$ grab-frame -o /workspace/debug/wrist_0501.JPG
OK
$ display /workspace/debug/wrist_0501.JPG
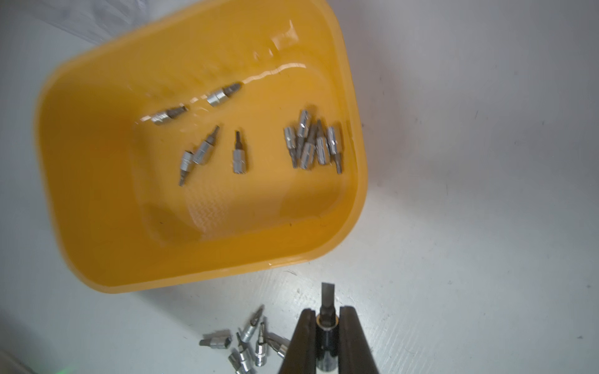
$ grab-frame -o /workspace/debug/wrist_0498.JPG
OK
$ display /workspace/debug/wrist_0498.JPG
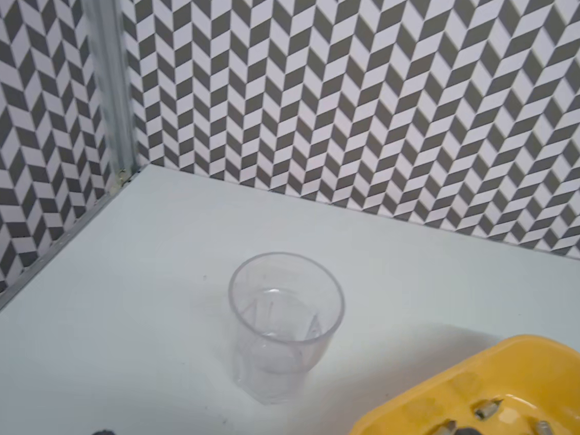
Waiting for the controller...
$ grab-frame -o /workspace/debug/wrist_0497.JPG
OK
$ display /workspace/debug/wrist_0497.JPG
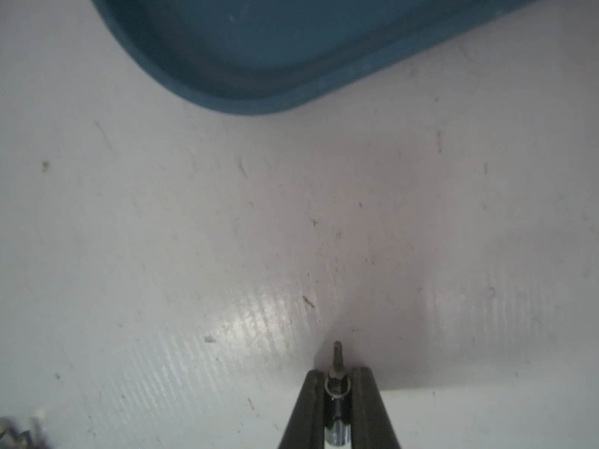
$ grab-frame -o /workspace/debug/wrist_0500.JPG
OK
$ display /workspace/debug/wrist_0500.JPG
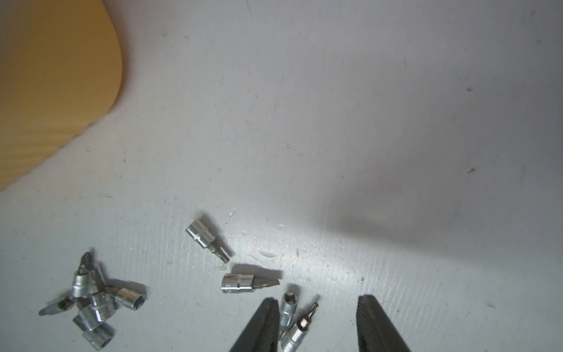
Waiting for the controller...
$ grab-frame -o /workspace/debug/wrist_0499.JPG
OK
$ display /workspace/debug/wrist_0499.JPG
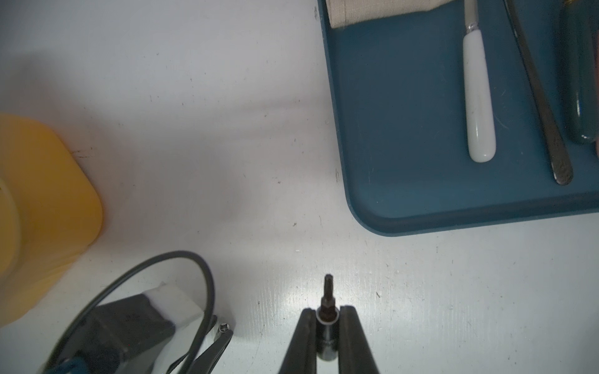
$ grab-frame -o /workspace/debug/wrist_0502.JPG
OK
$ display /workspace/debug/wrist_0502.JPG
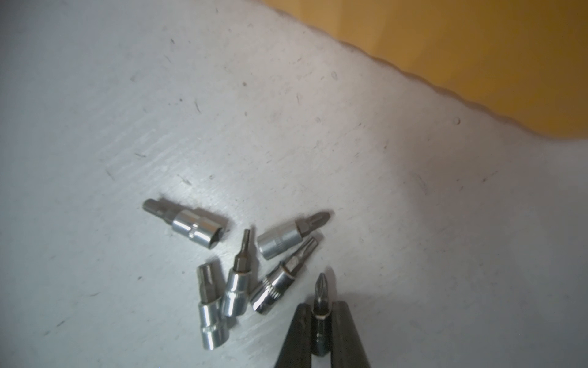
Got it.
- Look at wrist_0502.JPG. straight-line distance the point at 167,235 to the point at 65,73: 3.1 in
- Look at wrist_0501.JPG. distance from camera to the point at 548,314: 6.5 in
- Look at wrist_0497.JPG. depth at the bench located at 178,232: 3.3 in
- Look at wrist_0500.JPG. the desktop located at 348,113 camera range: 4.7 in
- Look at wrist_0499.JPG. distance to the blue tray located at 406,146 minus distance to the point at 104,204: -2.3 in
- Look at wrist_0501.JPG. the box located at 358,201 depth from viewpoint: 4.9 in
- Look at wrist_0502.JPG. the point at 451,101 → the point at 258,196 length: 3.9 in
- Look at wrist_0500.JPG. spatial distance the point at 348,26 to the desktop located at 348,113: 1.6 in
